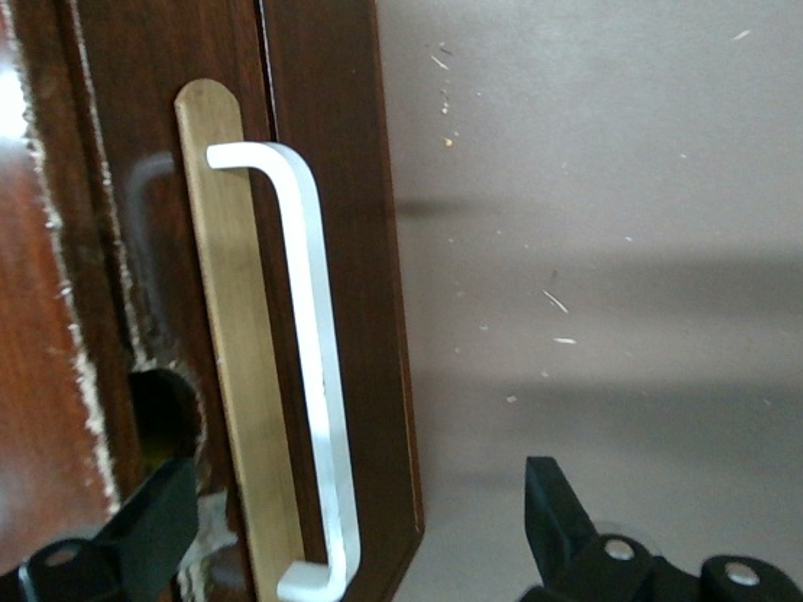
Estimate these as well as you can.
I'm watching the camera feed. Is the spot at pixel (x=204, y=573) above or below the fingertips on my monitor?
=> below
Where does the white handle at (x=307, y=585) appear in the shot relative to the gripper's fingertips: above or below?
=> below
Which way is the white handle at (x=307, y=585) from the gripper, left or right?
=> left
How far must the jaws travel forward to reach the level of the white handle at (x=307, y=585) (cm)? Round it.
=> about 3 centimeters
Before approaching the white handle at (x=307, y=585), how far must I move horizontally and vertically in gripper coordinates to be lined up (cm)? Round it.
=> left by 2 centimeters, down by 5 centimeters
